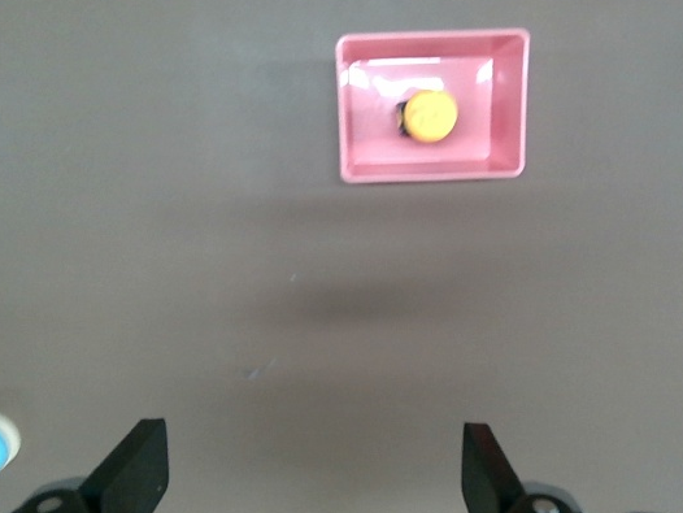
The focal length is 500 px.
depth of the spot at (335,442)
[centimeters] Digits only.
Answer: 53.6
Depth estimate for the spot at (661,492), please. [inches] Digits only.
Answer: 21.6
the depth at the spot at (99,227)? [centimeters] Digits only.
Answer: 48.2
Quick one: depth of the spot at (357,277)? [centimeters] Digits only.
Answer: 49.2
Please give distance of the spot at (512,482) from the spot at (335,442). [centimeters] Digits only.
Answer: 44.7
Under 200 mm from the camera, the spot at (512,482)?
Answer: yes
